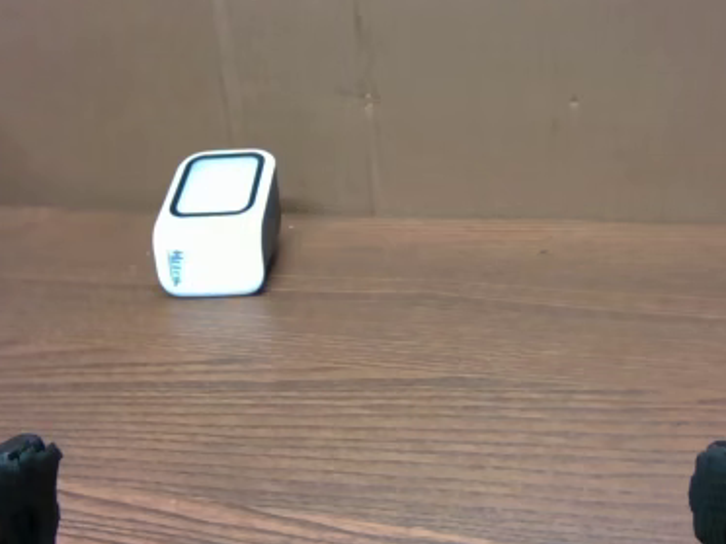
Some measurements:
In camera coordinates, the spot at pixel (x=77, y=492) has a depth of 35.3 cm.
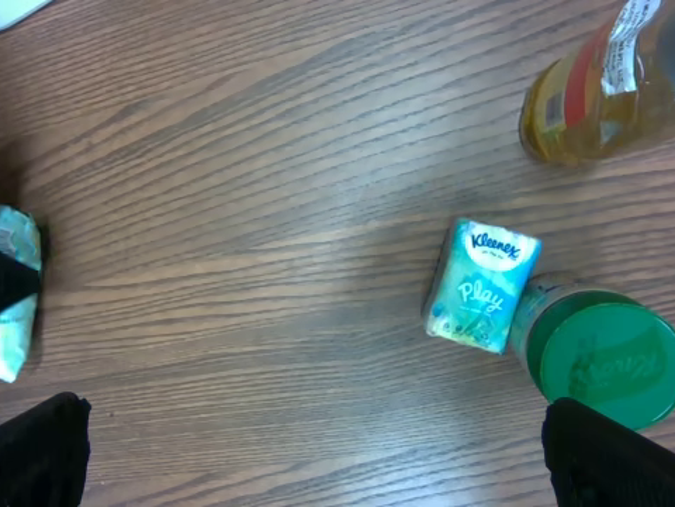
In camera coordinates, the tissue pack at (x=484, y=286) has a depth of 27.1 cm.
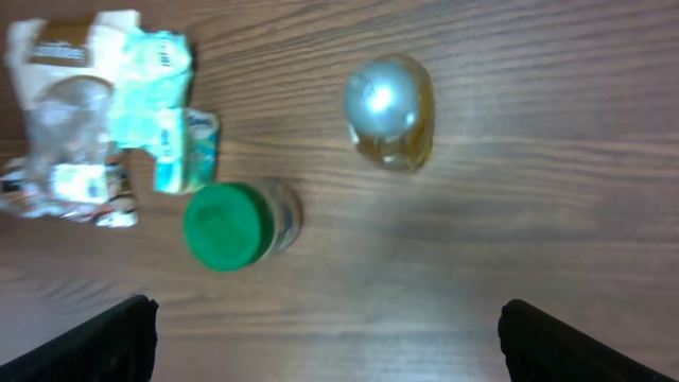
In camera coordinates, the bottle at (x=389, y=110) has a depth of 13.6 cm.
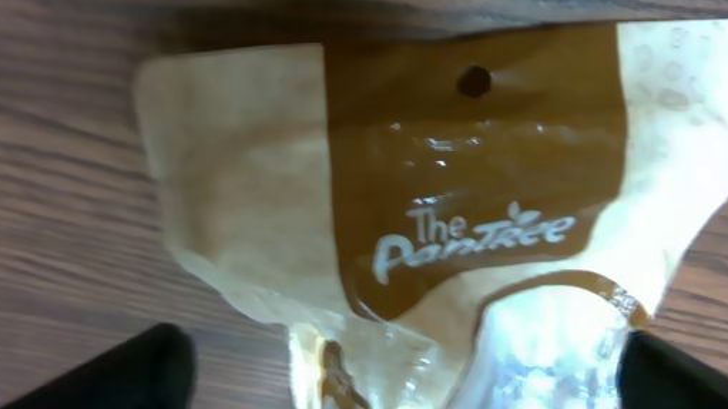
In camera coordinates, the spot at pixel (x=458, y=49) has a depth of 10.9 cm.
